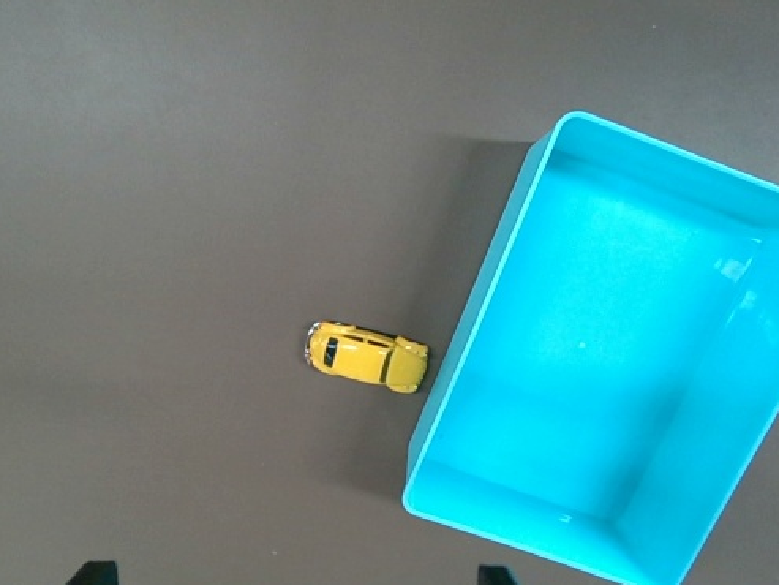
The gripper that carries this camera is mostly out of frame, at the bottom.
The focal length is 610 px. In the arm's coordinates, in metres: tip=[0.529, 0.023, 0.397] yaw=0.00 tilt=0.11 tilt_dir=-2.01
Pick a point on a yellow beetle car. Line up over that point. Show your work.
Yellow beetle car: pixel (345, 350)
Going straight down, the gripper lands at: (348, 328)
Gap right in the image ≈ -0.002 m
Gap up in the image ≈ -0.016 m
Image right, in the arm's axes = (cos(yaw), sin(yaw)) = (cos(0.00), sin(0.00)) = (1.000, 0.000)
Image up, in the arm's axes = (-sin(yaw), cos(yaw)) = (0.000, 1.000)
Move = gap right × image right + gap up × image up = -0.002 × (1.000, 0.000) + (-0.016) × (0.000, 1.000) = (-0.002, -0.016) m
New position = tip + move = (0.529, 0.023) + (-0.002, -0.016) = (0.527, 0.007) m
Length of the move = √((-0.002)² + (-0.016)²) = 0.016 m
Lined up already (within 0.02 m)? 0.016 < 0.02, so yes
